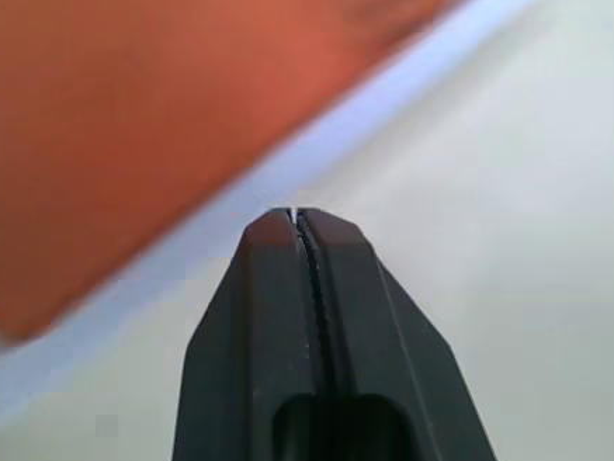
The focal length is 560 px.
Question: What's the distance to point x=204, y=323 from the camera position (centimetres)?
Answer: I'd estimate 7.0 centimetres.

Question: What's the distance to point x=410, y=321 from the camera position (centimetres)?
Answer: I'd estimate 7.1 centimetres.

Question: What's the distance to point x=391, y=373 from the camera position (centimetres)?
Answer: I'd estimate 6.3 centimetres.

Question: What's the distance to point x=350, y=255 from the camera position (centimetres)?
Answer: I'd estimate 7.7 centimetres.

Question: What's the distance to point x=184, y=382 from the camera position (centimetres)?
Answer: I'd estimate 6.4 centimetres.

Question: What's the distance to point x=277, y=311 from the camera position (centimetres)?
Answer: I'd estimate 6.8 centimetres.

